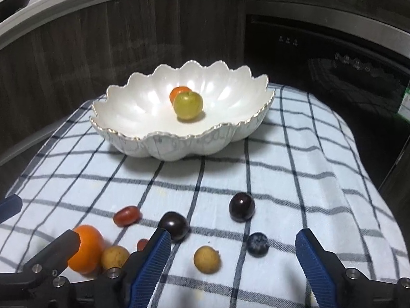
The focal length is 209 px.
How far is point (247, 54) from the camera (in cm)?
64.5
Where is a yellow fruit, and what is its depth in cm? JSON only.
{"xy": [207, 259], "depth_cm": 15.4}
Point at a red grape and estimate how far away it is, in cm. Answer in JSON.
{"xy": [127, 215], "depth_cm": 18.7}
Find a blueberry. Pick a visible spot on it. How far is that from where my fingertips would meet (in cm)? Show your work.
Where the fingertips would meet: pixel (234, 231), depth ≈ 12.9 cm
Blueberry: pixel (257, 244), depth ≈ 17.1 cm
Forward = object depth - fingertip depth = 17.1 - 12.9 = 4.2 cm
Right of the fingertips ≈ 2.0 cm
Down from the fingertips ≈ 2.4 cm
Total distance = √(forward² + right² + down²) = √(4.2² + 2.0² + 2.4²) = 5.2 cm
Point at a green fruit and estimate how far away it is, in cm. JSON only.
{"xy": [187, 105], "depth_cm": 30.1}
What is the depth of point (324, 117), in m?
0.347
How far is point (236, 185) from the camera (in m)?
0.239
